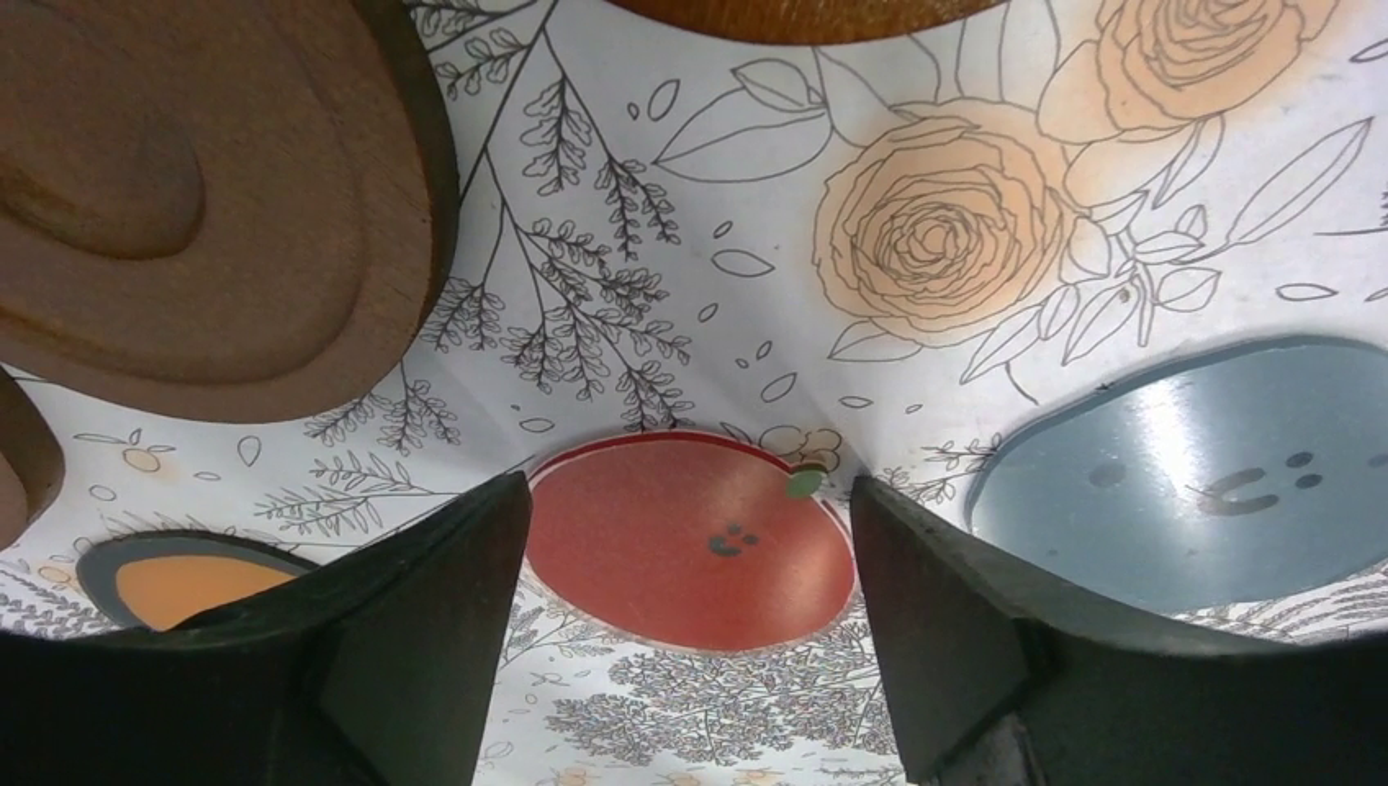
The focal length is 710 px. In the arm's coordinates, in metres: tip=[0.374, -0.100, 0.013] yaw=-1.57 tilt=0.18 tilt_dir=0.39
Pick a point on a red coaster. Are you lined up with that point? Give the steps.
Red coaster: pixel (681, 549)
Spot straight below the gripper: (687, 483)
Gap right in the picture ~ -0.002 m
Gap up in the picture ~ -0.024 m
Picture right, in the arm's axes = (cos(yaw), sin(yaw)) = (cos(-1.57), sin(-1.57)) = (0.001, -1.000)
Picture up, in the arm's axes = (-sin(yaw), cos(yaw)) = (1.000, 0.001)
Move = gap right * picture right + gap up * picture up = -0.002 * (0.001, -1.000) + (-0.024) * (1.000, 0.001) = (-0.024, 0.002) m
Goal = tip + move = (0.374, -0.100) + (-0.024, 0.002) = (0.350, -0.098) m
Distance to move = sqrt((-0.024)**2 + 0.002**2) = 0.024 m
Lined up (within 0.02 m)? 0.024 >= 0.02, so no
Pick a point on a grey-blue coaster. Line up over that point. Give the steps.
Grey-blue coaster: pixel (1187, 492)
Spot straight below the gripper: (687, 483)
Gap right in the picture ~ 0.102 m
Gap up in the picture ~ 0.006 m
Picture right, in the arm's axes = (cos(yaw), sin(yaw)) = (cos(-1.57), sin(-1.57)) = (0.001, -1.000)
Picture up, in the arm's axes = (-sin(yaw), cos(yaw)) = (1.000, 0.001)
Move = gap right * picture right + gap up * picture up = 0.102 * (0.001, -1.000) + 0.006 * (1.000, 0.001) = (0.006, -0.102) m
Goal = tip + move = (0.374, -0.100) + (0.006, -0.102) = (0.380, -0.202) m
Distance to move = sqrt(0.006**2 + (-0.102)**2) = 0.102 m
Lined up to begin with (within 0.02 m)? 0.102 >= 0.02, so no
